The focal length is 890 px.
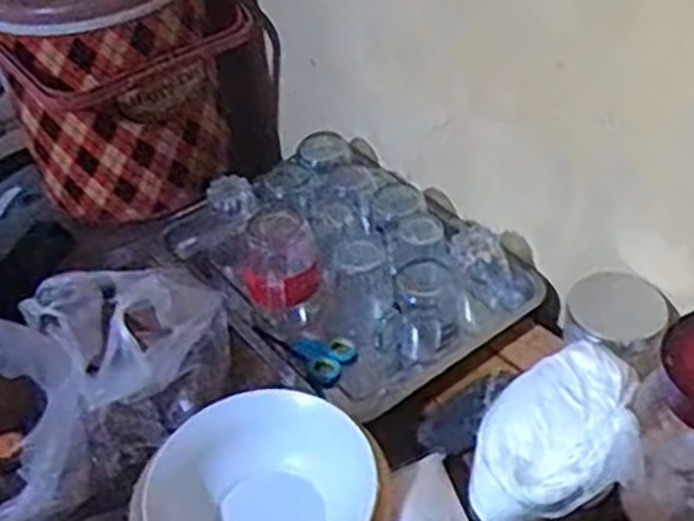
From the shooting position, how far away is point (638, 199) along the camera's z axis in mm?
827

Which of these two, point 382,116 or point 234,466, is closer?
point 234,466

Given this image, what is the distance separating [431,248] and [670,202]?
0.24 metres

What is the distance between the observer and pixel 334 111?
3.773 feet

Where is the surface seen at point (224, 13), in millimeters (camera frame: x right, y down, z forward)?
(-165, -332, 1186)

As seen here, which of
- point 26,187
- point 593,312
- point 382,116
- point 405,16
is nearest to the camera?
point 593,312

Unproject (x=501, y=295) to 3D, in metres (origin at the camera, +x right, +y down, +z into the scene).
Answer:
(0.166, 0.037, 0.951)

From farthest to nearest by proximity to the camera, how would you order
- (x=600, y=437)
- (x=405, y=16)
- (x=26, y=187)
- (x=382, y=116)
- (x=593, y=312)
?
(x=26, y=187) > (x=382, y=116) > (x=405, y=16) > (x=593, y=312) > (x=600, y=437)

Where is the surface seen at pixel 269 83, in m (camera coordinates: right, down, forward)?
(-0.105, -0.239, 1.193)

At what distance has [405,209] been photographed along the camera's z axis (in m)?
1.00

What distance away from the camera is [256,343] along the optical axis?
3.144 feet

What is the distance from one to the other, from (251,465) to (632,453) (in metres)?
0.34

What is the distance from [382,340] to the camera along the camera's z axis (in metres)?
0.92

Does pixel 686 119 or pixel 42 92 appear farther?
pixel 42 92

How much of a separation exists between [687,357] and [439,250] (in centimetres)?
33.1

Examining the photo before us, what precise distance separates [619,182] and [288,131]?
0.52 metres

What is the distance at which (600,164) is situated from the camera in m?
0.85

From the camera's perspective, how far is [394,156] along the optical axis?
1084mm

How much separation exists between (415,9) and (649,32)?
28.1 centimetres

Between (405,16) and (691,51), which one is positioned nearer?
(691,51)

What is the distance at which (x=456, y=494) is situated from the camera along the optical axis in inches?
30.33

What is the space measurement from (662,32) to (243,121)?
0.62 metres

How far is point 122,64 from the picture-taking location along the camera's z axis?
1.07 m
